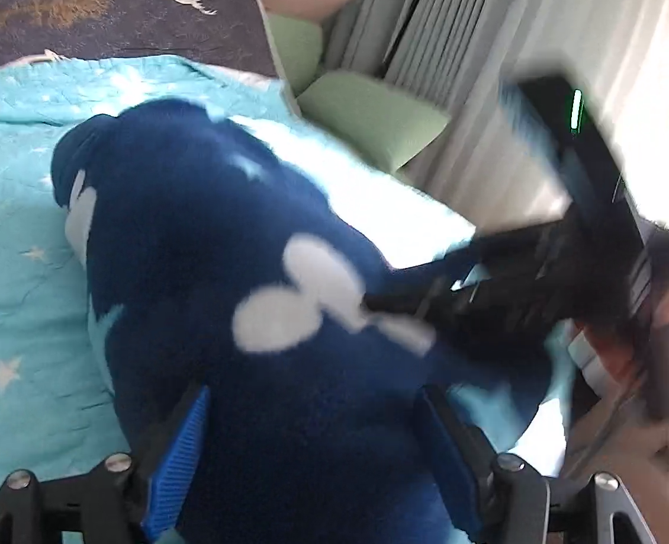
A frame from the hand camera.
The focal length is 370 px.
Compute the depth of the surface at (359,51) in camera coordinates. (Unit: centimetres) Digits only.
130.4
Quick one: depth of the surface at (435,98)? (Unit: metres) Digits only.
1.143
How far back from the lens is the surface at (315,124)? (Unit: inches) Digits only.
46.5
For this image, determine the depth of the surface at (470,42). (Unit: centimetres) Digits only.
98.5
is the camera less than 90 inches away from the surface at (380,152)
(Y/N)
Y
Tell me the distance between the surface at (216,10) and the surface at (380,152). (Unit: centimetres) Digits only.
72.6
